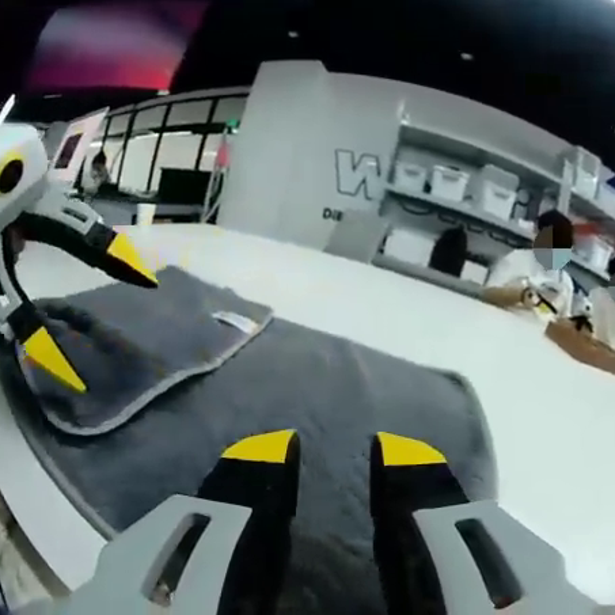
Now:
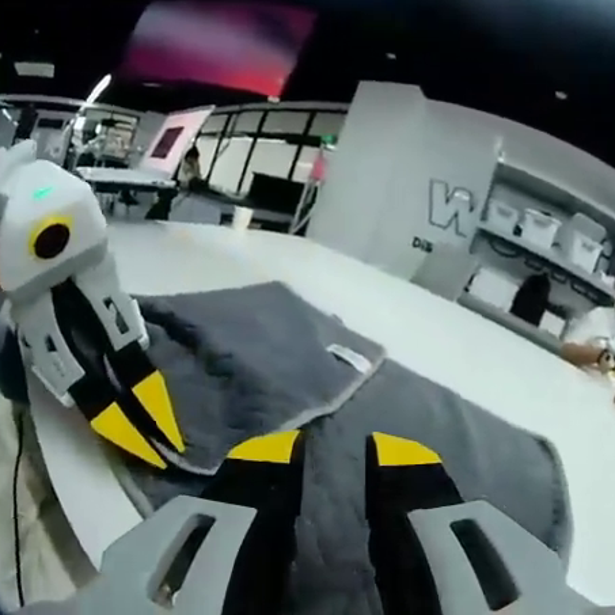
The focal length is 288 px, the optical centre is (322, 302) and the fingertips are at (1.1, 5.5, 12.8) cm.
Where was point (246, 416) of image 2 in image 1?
[128, 381]
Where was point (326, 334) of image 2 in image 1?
[213, 304]
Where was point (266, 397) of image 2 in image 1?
[145, 363]
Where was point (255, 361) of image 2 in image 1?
[140, 335]
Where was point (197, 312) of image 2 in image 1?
[91, 303]
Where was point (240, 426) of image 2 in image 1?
[122, 390]
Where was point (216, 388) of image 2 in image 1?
[104, 362]
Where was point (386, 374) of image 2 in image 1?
[273, 331]
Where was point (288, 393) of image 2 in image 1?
[165, 357]
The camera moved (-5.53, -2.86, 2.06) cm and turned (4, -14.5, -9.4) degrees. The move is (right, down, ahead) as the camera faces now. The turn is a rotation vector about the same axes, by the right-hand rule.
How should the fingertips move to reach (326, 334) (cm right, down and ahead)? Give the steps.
Match in image 1: (213, 304)
Lens distortion: too large to triangulate
Estimated depth ~ 36.4 cm
Right of the camera = (x - centre x) * depth / focal length = (326 - 322) * 36.4 / 288 = 0.5 cm
Down from the camera = (y - centre y) * depth / focal length = (334 - 302) * 36.4 / 288 = 4.0 cm
Offset = (right, down, depth) - fingertips = (0.5, 4.0, 36.4) - (1.1, 5.5, 12.8) = (-0.6, -1.5, 23.6) cm
Between the fingers? no
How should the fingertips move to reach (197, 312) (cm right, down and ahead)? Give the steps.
Match in image 1: (91, 303)
Lens distortion: too large to triangulate
Estimated depth ~ 31.1 cm
Right of the camera ~ -14.4 cm
Down from the camera ~ 1.3 cm
Offset = (right, down, depth) - fingertips = (-14.4, 1.3, 31.1) - (1.1, 5.5, 12.8) = (-15.5, -4.2, 18.3) cm
Between the fingers? no
